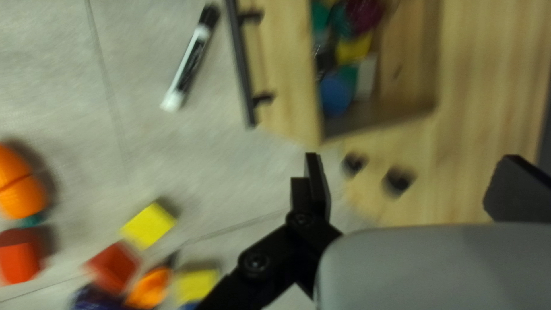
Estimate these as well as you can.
The scene depth at pixel (54,235) is 13 in.
The scene depth at pixel (41,38) is 11 in.
The scene depth at pixel (301,110) is 10 in.
The scene depth at pixel (83,192) is 13 in.
The scene depth at pixel (438,237) is 3 in.
